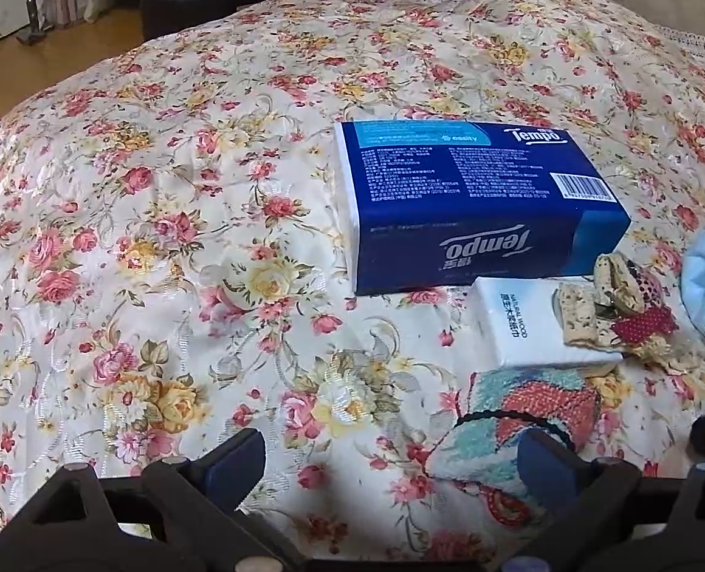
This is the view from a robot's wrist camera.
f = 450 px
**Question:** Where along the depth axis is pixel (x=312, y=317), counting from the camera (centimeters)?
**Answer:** Depth: 23.8 cm.

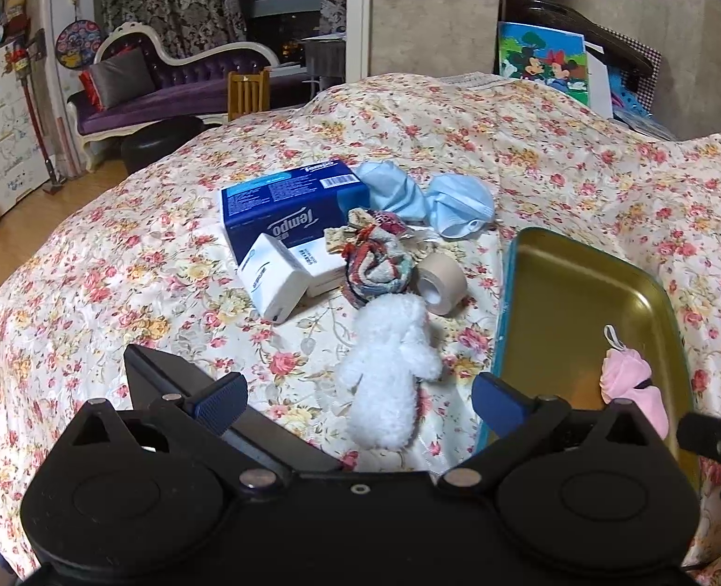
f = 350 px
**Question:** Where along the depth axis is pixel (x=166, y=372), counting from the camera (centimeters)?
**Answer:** Depth: 20.1 cm.

